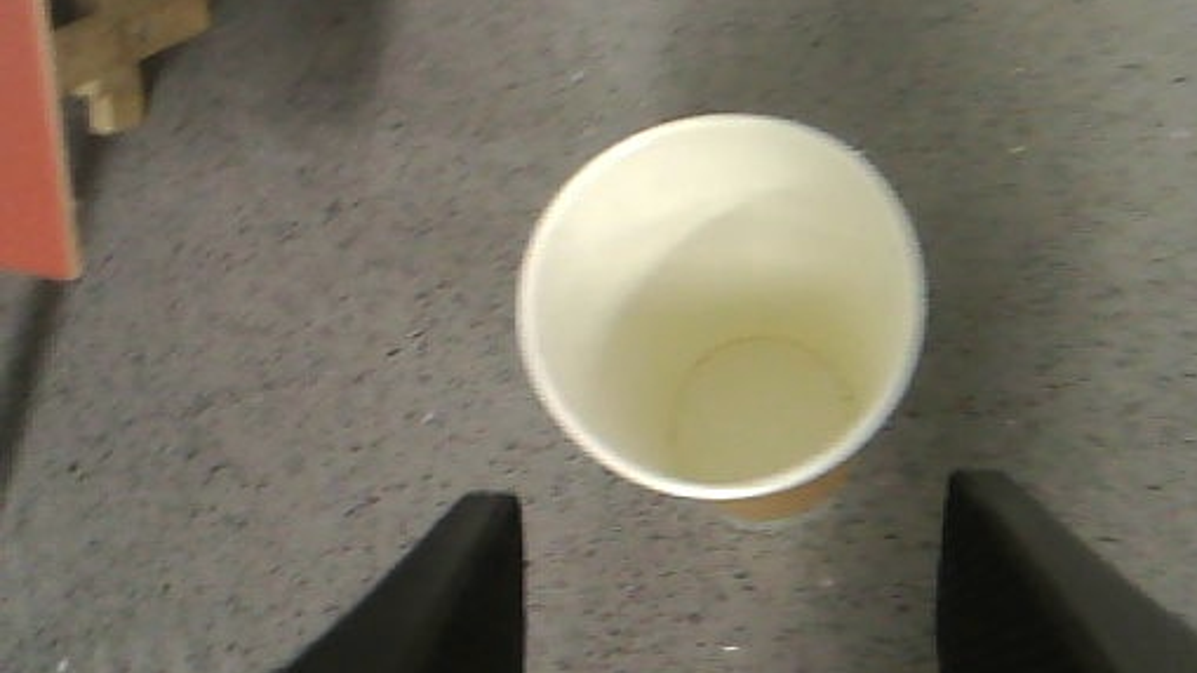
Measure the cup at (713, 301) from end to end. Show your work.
Physical size ≈ 9.1 cm
Edge pixels: (529, 240), (913, 368)
Size in the image = √((913 - 529)² + (368 - 240)²) = 405 px
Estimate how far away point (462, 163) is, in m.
0.426
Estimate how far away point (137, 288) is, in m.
0.420
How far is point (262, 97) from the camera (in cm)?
44.7
